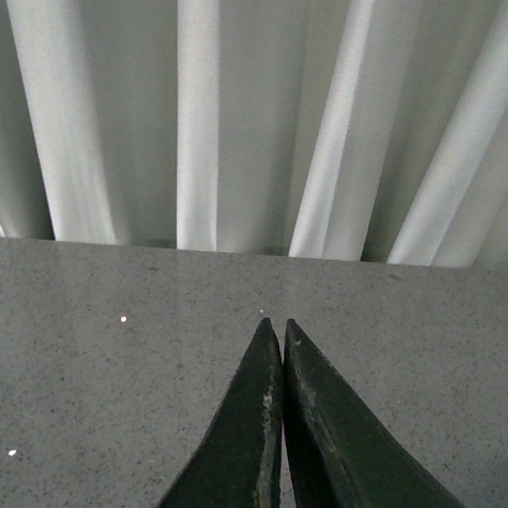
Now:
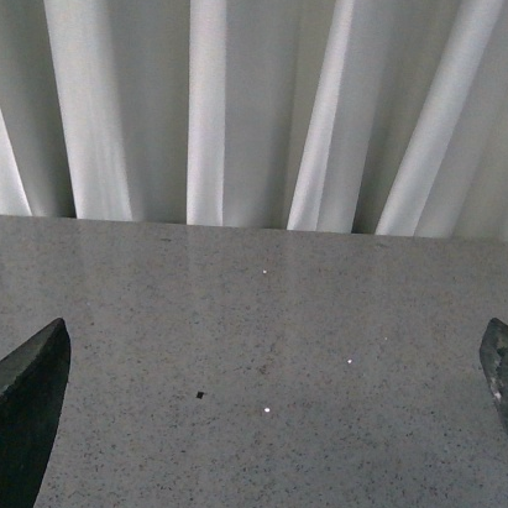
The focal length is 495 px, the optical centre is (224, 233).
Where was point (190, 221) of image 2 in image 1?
[181, 246]
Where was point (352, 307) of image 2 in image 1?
[361, 358]
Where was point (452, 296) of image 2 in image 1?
[476, 344]
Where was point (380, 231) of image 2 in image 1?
[393, 260]
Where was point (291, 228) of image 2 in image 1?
[293, 254]
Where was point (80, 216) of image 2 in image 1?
[59, 239]
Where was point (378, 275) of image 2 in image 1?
[391, 316]
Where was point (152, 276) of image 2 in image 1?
[134, 315]
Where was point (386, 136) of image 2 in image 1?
[403, 156]
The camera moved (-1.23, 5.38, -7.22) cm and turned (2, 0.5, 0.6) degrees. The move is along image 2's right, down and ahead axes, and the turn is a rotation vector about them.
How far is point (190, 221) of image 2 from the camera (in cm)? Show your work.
Match in image 1: (181, 246)
Lens distortion: small
Corrected for the turn = (181, 246) rotated by (-2, -0.5, -0.6) degrees = (177, 264)
Disparity in y = 264 − 221 = 43 px
Pixels from centre = 264 − 233 = 31 px
Depth = (focal length × move down − pixels from centre × move ahead) / disparity = (495 × 5.38 − 31 × (-7.22)) / 43 = (2663.1 − (-223.82)) / 43 = 2886.92 / 43 = 67.1 cm
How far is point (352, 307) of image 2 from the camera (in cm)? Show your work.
Match in image 1: (361, 358)
Lens distortion: small
Corrected for the turn = (361, 358) rotated by (-2, -0.5, -0.6) degrees = (359, 375)
Disparity in y = 375 − 307 = 68 px
Pixels from centre = 375 − 233 = 142 px
Depth = (focal length × move down − pixels from centre × move ahead) / disparity = (495 × 5.38 − 142 × (-7.22)) / 68 = (2663.1 − (-1025.24)) / 68 = 3688.34 / 68 = 54.2 cm
